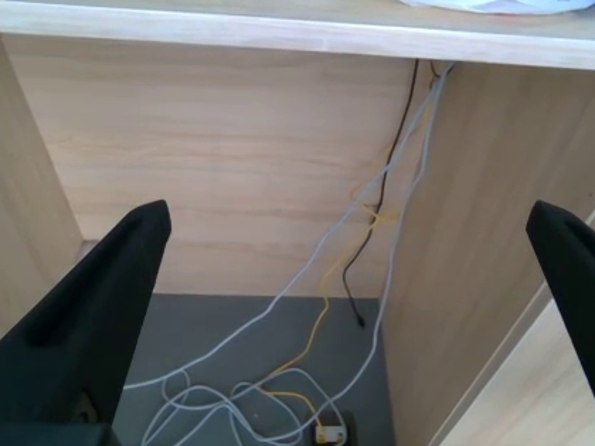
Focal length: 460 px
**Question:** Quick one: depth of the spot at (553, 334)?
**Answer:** 52cm

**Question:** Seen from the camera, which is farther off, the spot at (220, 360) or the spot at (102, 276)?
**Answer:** the spot at (220, 360)

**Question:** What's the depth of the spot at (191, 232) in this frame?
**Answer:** 106cm

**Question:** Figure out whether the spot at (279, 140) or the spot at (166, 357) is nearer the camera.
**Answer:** the spot at (279, 140)

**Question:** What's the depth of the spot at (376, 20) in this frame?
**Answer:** 29cm

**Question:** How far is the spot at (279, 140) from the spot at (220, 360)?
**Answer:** 54cm

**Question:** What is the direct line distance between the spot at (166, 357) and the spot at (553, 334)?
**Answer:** 85cm

